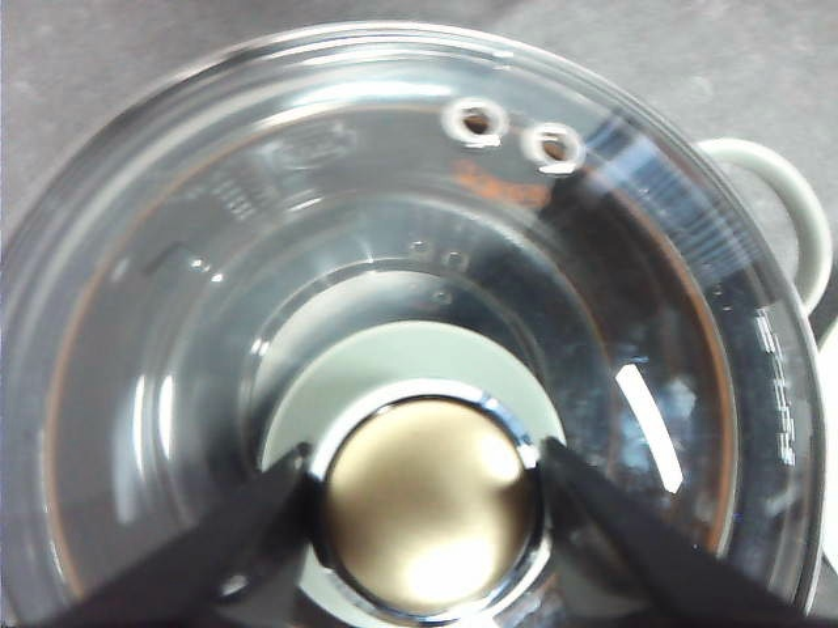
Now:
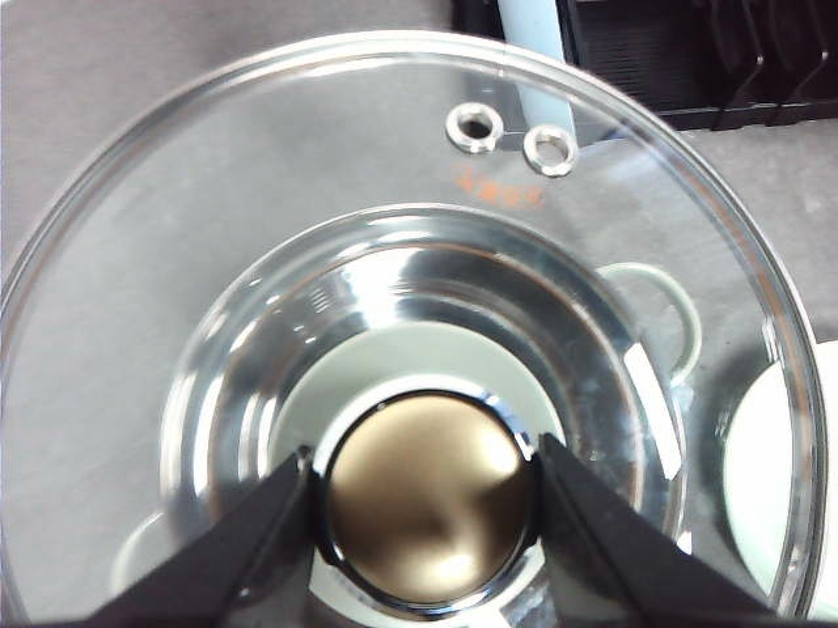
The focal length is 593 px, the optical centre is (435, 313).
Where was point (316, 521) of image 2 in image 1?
on the gripper
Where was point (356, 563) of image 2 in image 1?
moved
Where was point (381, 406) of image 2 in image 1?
moved
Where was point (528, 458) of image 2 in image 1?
moved
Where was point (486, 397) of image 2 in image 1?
moved
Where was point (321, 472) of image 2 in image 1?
moved
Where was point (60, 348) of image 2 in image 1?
out of view
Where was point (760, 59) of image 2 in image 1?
out of view
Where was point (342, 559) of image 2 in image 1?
moved
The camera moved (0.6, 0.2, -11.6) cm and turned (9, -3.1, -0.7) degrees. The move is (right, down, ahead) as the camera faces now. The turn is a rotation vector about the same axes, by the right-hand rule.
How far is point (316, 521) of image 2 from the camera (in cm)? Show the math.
Match in image 1: it moves with the camera, so can't triangulate
Estimated depth ≈ 11.2 cm
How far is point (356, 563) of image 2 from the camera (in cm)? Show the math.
Match in image 1: it moved, so can't triangulate
Estimated depth ≈ 10.9 cm
